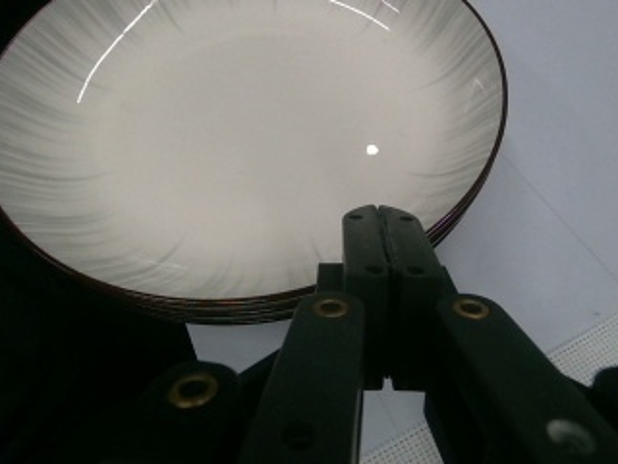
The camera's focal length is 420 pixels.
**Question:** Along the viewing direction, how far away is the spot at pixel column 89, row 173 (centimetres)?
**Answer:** The spot at pixel column 89, row 173 sits about 18.3 centimetres away.

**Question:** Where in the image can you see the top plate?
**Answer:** column 224, row 153

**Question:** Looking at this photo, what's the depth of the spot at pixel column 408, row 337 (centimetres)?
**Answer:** Around 7.8 centimetres.

